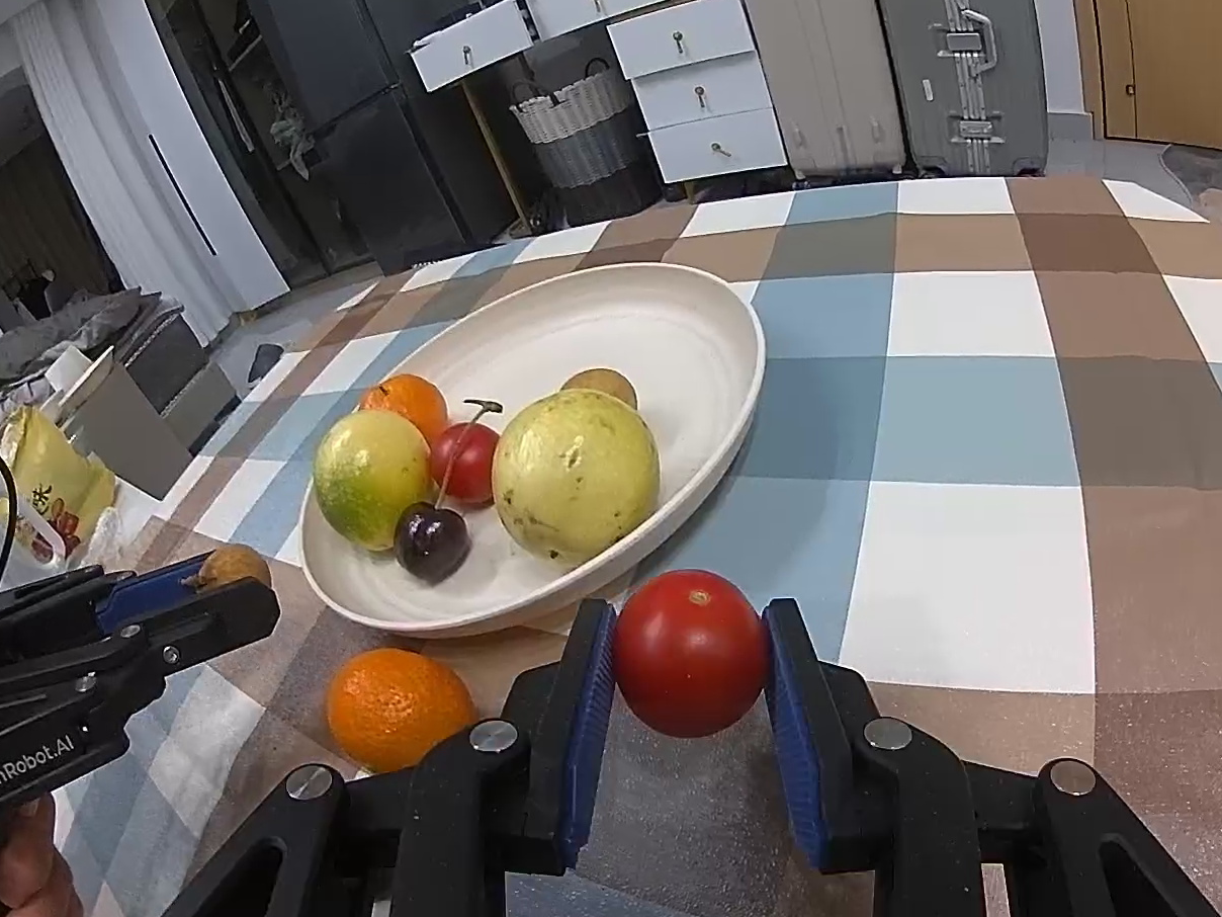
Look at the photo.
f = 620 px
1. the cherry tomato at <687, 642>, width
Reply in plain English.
The span of the cherry tomato at <687, 642> from edge to edge is 28 millimetres.
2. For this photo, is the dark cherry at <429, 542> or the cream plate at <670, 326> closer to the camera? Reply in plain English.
In the comparison between the dark cherry at <429, 542> and the cream plate at <670, 326>, the closer to the camera is the dark cherry.
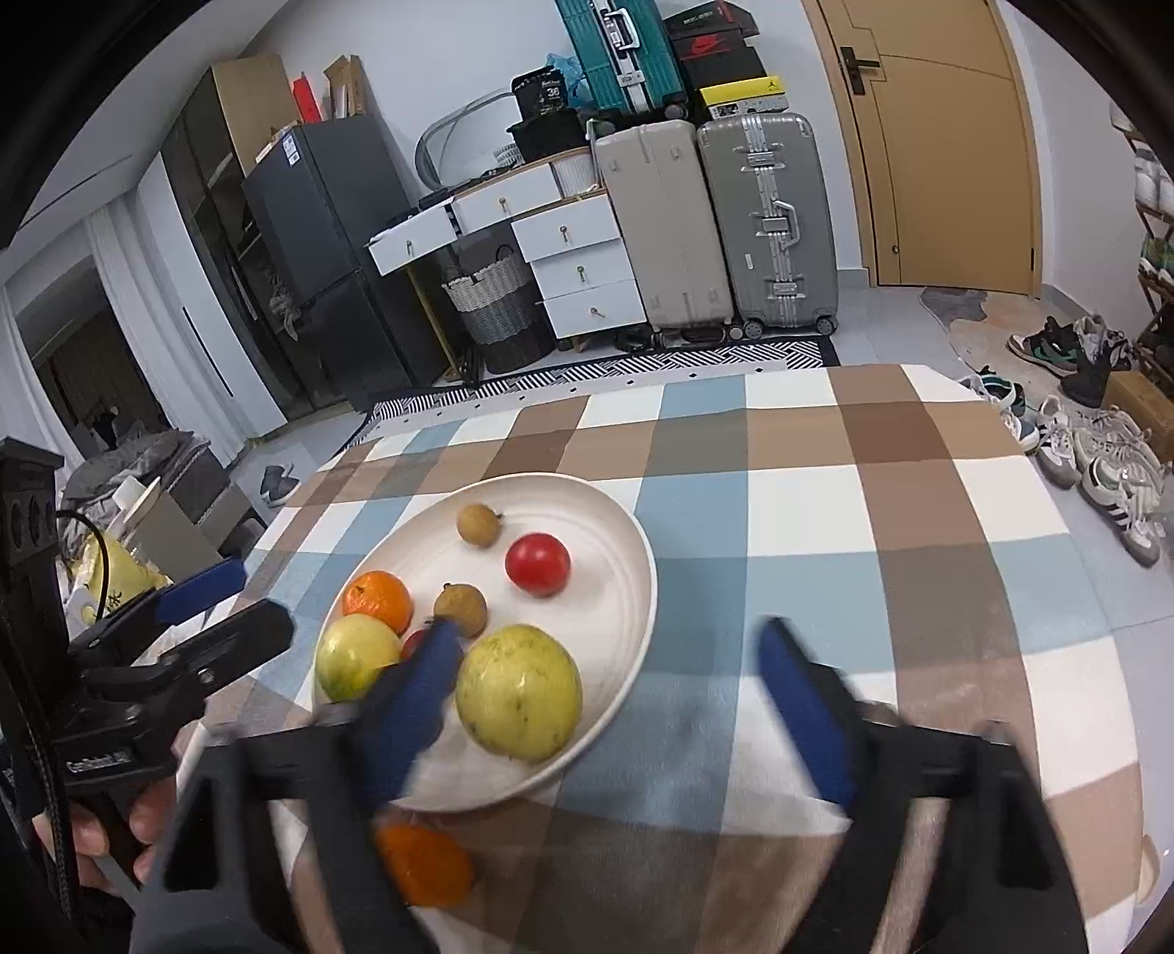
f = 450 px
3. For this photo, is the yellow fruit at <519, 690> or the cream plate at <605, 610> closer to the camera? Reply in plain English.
In the comparison between the yellow fruit at <519, 690> and the cream plate at <605, 610>, the closer to the camera is the yellow fruit.
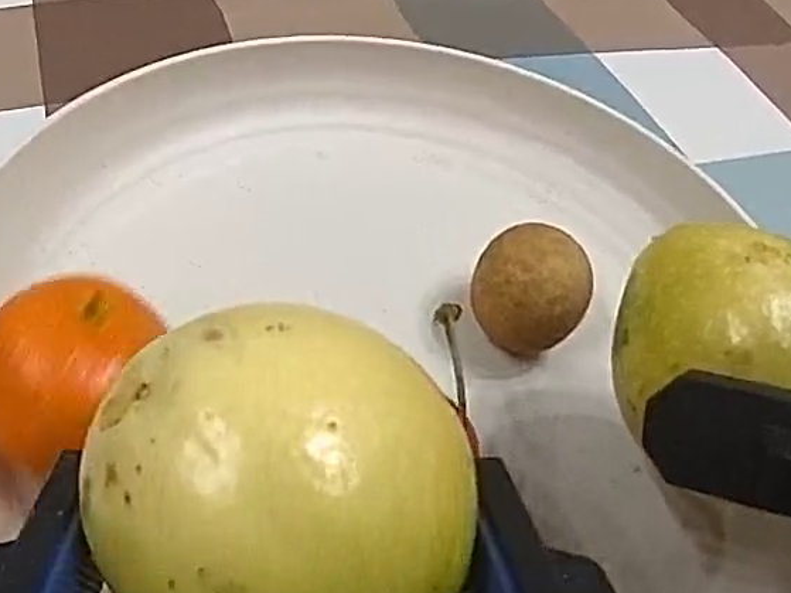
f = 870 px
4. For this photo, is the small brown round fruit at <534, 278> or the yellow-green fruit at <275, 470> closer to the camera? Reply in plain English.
In the comparison between the small brown round fruit at <534, 278> and the yellow-green fruit at <275, 470>, the closer to the camera is the yellow-green fruit.
